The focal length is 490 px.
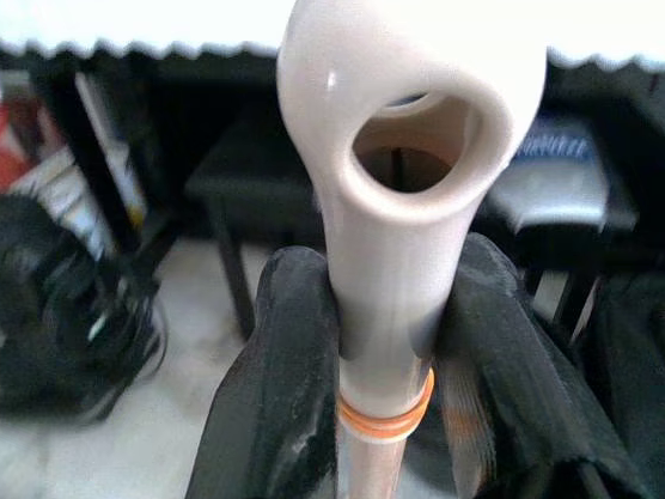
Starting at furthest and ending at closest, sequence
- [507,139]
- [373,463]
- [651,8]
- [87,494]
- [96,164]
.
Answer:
[96,164] > [87,494] > [651,8] > [373,463] > [507,139]

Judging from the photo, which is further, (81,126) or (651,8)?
(81,126)

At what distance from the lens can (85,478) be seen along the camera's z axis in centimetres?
87.1

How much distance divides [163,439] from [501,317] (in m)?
0.973

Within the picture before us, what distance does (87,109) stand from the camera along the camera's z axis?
964 mm

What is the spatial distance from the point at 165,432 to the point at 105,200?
1.634 ft

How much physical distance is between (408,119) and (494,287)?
1.20 inches

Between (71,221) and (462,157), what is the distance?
1171 millimetres

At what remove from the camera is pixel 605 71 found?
0.597 metres

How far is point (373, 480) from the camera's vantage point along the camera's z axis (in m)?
0.128

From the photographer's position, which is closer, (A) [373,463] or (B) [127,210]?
(A) [373,463]

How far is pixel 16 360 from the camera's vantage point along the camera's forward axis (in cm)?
84.7

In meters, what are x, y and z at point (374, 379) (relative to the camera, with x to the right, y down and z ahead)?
(0.008, 0.026, 0.096)

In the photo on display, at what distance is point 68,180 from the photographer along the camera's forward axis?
1139 mm

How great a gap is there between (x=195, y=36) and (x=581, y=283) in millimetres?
698

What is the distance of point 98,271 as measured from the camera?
870mm

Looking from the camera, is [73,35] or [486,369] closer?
[486,369]

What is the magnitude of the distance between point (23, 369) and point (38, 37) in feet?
1.789

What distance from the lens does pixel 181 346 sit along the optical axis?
1069 millimetres

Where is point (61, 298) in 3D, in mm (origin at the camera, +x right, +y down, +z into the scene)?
(-449, 81, 818)

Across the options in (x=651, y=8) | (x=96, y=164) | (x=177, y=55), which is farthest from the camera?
(x=96, y=164)

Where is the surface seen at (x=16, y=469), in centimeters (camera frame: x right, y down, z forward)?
(-56.8, 39.6, 88.9)

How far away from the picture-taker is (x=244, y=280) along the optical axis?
0.948 metres
